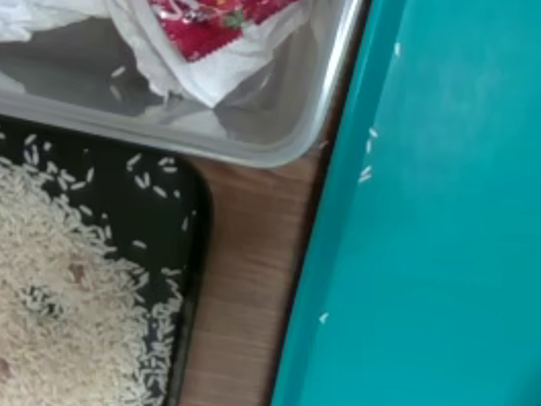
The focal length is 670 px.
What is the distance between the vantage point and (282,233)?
32.8 centimetres

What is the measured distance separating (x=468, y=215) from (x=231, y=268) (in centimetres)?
12.1

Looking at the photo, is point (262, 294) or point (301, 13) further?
point (262, 294)

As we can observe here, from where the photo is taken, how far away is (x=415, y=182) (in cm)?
32.1

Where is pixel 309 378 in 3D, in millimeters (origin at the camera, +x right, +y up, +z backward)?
(21, -91, -340)

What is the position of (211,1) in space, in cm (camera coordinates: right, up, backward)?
(-2.2, 7.9, -27.5)

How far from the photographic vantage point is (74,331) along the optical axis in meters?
0.33

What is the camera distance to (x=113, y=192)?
323mm

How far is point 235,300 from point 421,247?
9.7 centimetres

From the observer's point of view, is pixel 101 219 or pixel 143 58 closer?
pixel 143 58

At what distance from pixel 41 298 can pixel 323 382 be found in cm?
14.3

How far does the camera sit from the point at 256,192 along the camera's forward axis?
12.79 inches

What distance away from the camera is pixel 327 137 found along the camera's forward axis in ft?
1.04

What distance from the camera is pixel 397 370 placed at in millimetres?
339

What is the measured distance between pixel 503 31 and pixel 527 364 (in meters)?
0.17

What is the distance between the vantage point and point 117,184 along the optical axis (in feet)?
1.06

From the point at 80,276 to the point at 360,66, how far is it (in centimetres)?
16.4

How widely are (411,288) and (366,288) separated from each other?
0.91 inches

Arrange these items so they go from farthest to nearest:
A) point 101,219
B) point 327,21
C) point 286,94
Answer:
point 101,219 → point 286,94 → point 327,21

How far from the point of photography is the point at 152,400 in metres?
0.34

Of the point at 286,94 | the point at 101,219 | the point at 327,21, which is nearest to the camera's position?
the point at 327,21

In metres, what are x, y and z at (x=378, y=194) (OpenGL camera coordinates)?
(0.054, 0.004, -0.323)

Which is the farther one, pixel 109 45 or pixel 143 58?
pixel 109 45
